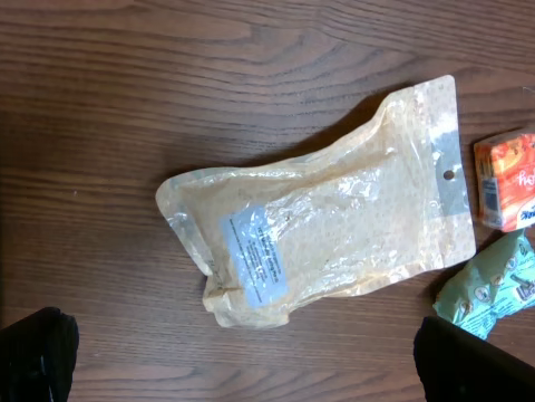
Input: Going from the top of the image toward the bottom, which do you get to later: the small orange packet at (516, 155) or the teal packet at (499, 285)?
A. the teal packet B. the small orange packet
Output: A. the teal packet
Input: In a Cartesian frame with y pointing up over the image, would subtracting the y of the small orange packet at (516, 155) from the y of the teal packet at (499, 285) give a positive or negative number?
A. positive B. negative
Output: B. negative
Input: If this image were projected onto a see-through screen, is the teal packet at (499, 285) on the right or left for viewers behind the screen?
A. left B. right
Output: A. left
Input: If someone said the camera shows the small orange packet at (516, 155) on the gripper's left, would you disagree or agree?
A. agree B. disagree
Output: B. disagree
